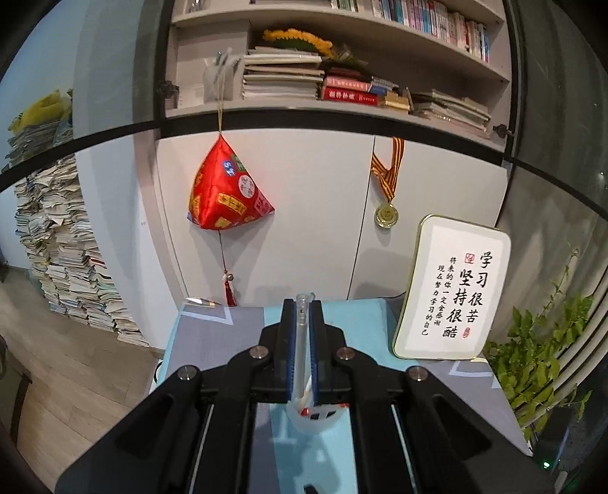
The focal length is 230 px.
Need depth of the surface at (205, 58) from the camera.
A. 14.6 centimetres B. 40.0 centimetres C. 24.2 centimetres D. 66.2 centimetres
B. 40.0 centimetres
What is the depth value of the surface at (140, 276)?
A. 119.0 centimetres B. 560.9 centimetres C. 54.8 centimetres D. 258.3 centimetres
C. 54.8 centimetres
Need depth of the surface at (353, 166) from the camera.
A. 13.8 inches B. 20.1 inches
B. 20.1 inches
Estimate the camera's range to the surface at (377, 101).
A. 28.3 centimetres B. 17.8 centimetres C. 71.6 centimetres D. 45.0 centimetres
D. 45.0 centimetres
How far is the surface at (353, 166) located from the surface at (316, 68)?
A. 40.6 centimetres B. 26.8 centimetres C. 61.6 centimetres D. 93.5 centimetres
B. 26.8 centimetres
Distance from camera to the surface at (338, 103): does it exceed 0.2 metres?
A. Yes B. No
A. Yes
